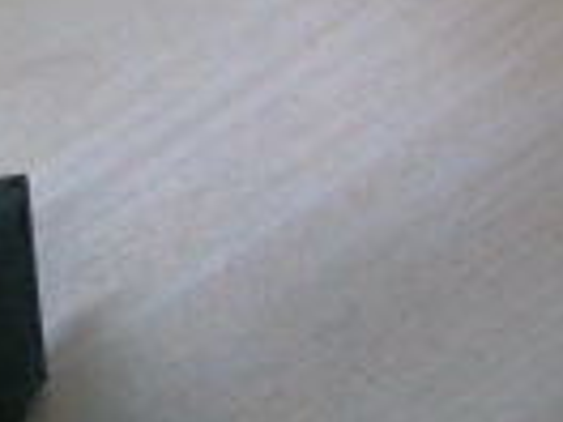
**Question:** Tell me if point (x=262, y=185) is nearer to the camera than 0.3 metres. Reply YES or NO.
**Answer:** YES

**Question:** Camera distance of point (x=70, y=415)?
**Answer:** 102 millimetres

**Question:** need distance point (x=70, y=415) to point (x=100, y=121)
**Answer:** 38 millimetres

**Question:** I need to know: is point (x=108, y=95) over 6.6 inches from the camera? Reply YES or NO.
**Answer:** NO

